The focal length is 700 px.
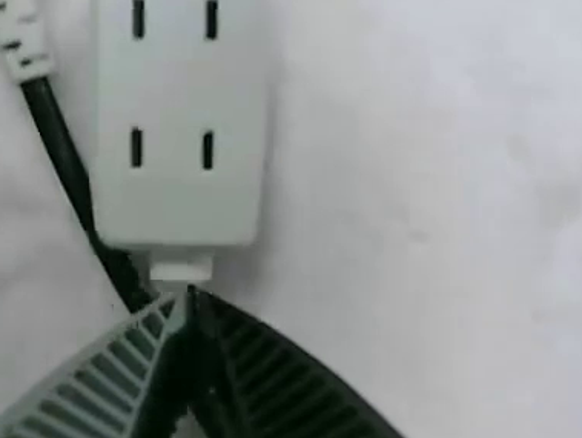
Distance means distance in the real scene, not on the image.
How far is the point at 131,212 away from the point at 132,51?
27 millimetres

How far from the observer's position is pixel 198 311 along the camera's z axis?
124 mm

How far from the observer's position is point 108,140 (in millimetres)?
114

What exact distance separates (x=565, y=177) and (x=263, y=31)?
6.3 cm

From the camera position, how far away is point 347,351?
0.460ft

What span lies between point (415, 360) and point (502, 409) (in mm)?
20

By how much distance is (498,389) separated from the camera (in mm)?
143

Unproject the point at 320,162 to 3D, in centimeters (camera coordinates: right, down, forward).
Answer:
(0.5, -1.1, 13.2)

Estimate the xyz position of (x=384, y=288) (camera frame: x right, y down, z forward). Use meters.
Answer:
(0.018, 0.013, 0.138)

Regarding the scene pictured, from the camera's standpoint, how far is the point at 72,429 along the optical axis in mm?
95

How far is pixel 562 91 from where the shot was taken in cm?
13.0

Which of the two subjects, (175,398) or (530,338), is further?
(530,338)

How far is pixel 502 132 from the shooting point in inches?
5.19

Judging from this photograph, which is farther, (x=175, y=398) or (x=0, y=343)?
(x=0, y=343)

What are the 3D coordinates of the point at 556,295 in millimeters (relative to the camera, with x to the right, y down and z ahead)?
(50, 14, 139)

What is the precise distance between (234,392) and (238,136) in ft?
0.133

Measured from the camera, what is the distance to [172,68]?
11.2 cm

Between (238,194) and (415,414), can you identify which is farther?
(415,414)

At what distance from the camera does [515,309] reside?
0.458 ft

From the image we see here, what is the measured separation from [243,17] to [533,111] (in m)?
0.057

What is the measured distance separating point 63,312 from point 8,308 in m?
0.011
